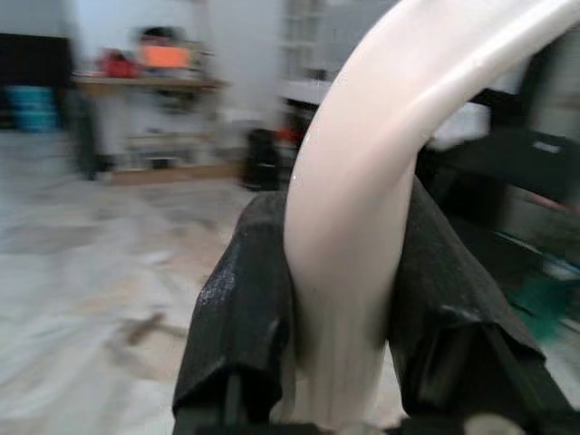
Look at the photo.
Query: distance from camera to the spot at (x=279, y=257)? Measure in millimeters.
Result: 65
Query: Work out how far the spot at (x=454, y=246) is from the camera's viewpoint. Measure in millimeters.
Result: 67
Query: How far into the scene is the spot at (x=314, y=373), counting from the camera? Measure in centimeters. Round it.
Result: 8
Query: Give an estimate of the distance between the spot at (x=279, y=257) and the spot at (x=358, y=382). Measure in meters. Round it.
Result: 0.04
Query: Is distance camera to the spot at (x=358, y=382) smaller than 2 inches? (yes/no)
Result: no
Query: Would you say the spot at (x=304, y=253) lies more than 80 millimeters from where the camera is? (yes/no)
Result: no
